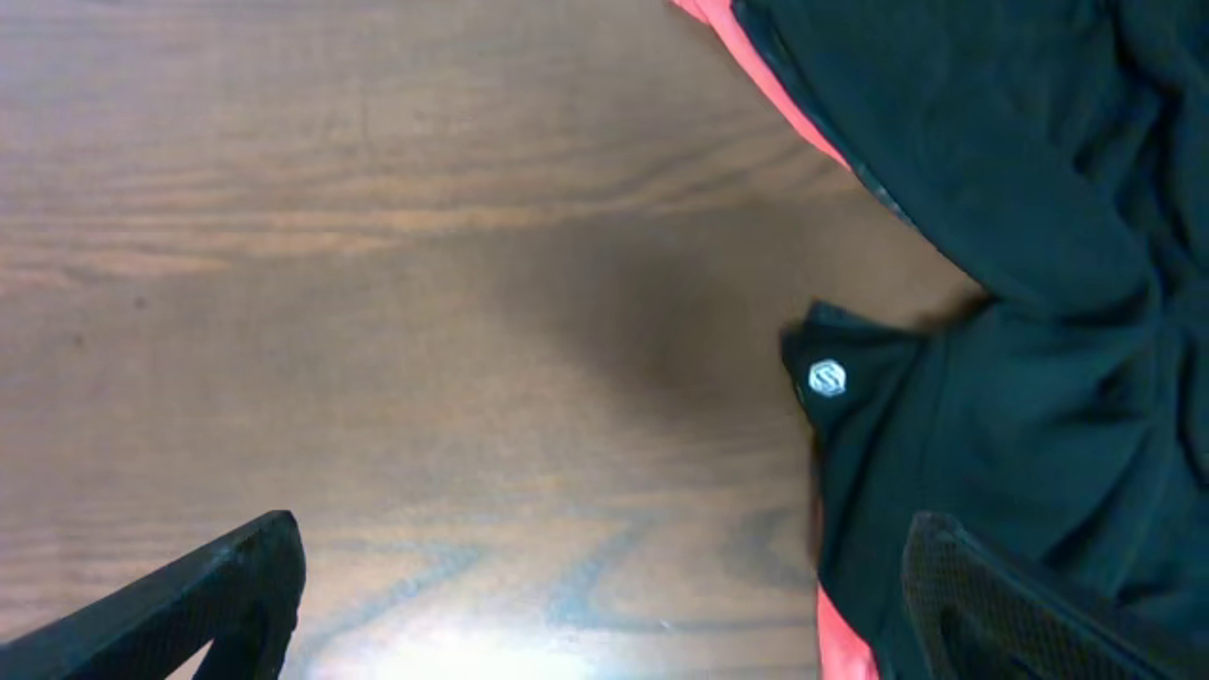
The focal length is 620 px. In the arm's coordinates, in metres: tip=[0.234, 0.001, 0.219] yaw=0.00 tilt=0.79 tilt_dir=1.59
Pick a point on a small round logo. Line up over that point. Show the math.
Small round logo: pixel (828, 378)
Going straight down, the gripper lands at: (606, 567)
Gap right in the image: about 0.116 m
Gap up in the image: about 0.095 m
Image right, in the arm's axes = (cos(yaw), sin(yaw)) = (cos(0.00), sin(0.00)) = (1.000, 0.000)
Image up, in the arm's axes = (-sin(yaw), cos(yaw)) = (0.000, 1.000)
Move = gap right * image right + gap up * image up = 0.116 * (1.000, 0.000) + 0.095 * (0.000, 1.000) = (0.116, 0.095) m
Goal = tip + move = (0.234, 0.001) + (0.116, 0.095) = (0.350, 0.096) m
Distance to move = sqrt(0.116^2 + 0.095^2) = 0.150 m
Lined up before the move (within 0.02 m)? 0.150 >= 0.02, so no
